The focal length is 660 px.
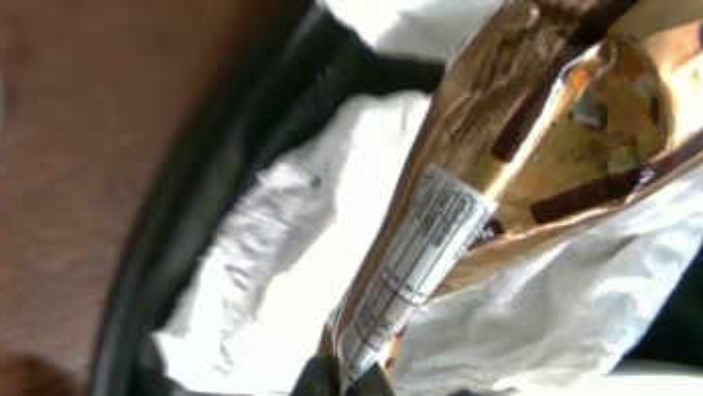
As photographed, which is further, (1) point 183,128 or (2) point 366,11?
(1) point 183,128

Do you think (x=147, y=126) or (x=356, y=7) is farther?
(x=147, y=126)

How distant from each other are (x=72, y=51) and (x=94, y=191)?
3.4cm

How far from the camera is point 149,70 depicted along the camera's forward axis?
0.15 meters

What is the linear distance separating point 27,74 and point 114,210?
38 mm

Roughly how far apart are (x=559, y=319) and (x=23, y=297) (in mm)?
132

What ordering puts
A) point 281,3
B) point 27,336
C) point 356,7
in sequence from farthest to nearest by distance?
1. point 27,336
2. point 281,3
3. point 356,7

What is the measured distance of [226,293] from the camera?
15.3 cm

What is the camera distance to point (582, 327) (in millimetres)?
147

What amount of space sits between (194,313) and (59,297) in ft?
0.14

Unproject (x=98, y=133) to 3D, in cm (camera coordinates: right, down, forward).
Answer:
(-6.0, -1.6, 15.6)

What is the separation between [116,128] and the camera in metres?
0.16

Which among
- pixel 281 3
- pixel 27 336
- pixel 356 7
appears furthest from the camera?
pixel 27 336

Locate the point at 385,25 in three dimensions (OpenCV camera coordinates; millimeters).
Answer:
(7, -34, 128)

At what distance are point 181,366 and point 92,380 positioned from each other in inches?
0.79

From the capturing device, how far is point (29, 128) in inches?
6.13

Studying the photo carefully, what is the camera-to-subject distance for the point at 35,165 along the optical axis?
15.8 centimetres

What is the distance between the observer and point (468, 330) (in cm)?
15.9

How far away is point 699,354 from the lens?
16.7 cm

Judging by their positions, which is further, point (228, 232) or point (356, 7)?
point (228, 232)

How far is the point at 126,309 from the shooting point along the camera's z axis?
148 millimetres

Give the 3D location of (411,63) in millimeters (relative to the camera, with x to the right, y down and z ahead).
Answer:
(13, -30, 145)

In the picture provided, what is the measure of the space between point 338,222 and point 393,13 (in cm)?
4.3
